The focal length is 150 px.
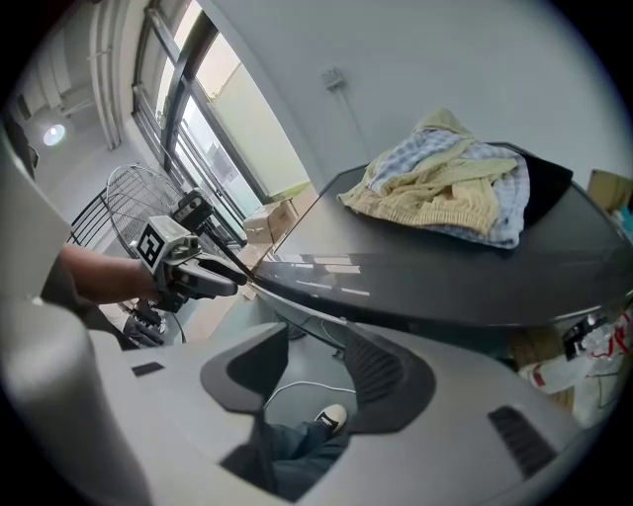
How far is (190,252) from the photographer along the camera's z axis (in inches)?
8.96

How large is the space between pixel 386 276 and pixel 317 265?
0.301 feet

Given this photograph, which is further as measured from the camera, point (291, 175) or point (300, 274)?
point (291, 175)

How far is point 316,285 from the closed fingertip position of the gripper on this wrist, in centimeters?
7.1

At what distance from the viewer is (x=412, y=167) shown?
0.175 metres

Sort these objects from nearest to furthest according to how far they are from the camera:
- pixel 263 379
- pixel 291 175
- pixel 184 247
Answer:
1. pixel 263 379
2. pixel 184 247
3. pixel 291 175

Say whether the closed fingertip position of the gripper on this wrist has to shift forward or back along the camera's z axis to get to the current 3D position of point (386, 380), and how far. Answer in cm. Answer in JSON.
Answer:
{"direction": "back", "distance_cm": 4.7}

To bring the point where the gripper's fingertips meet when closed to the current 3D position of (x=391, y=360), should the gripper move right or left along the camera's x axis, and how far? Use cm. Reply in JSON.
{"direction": "right", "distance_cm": 4.4}

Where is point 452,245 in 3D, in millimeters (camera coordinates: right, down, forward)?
(138, -6, 120)

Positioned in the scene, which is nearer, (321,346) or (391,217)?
(391,217)

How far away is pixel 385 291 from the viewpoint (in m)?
0.128

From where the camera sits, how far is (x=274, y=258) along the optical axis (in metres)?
0.275

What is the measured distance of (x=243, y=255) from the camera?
143.5cm

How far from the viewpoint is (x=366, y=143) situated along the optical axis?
0.614m

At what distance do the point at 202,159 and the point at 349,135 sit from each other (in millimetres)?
2235

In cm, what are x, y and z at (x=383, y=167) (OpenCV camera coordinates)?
(10.7, -13.3, 20.7)

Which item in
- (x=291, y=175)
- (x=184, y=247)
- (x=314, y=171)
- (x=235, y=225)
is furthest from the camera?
(x=235, y=225)

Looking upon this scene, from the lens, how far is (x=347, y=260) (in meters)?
0.180

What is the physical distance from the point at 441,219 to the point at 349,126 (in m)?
0.738

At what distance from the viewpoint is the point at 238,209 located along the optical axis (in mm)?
2205

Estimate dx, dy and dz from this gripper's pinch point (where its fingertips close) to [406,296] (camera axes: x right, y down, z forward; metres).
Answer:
(0.084, -0.014, 0.007)

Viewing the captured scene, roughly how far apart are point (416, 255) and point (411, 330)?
0.074 meters

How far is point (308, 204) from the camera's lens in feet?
4.702

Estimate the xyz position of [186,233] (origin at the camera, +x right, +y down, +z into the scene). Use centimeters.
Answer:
(-25.0, -3.3, 23.4)

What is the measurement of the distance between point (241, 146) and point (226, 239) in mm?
2490

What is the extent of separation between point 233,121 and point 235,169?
58.4 cm

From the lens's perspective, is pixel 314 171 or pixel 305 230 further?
pixel 314 171
